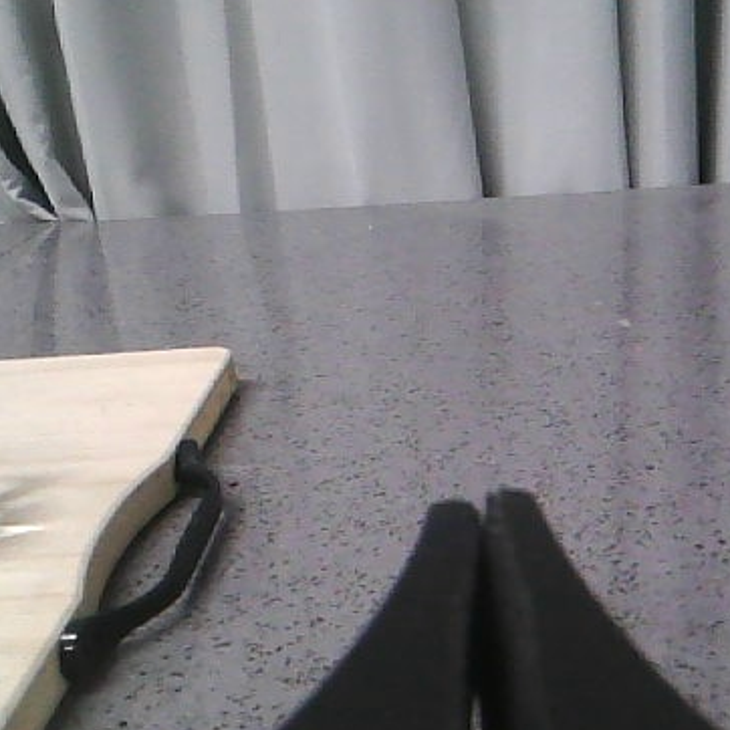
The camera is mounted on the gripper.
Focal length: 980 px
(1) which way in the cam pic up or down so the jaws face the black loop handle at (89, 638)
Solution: down
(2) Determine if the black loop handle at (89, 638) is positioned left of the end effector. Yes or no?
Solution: yes
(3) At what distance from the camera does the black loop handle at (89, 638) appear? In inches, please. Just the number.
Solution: 10
